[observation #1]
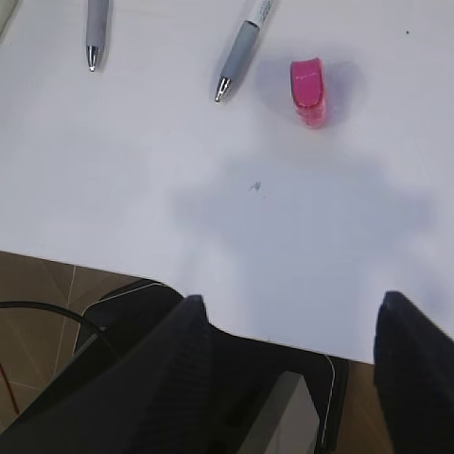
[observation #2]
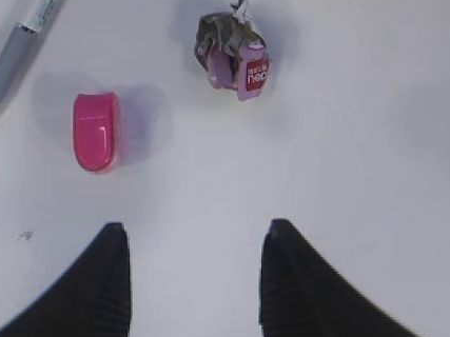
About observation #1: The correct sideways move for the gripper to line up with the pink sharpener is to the right.
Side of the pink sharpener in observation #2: left.
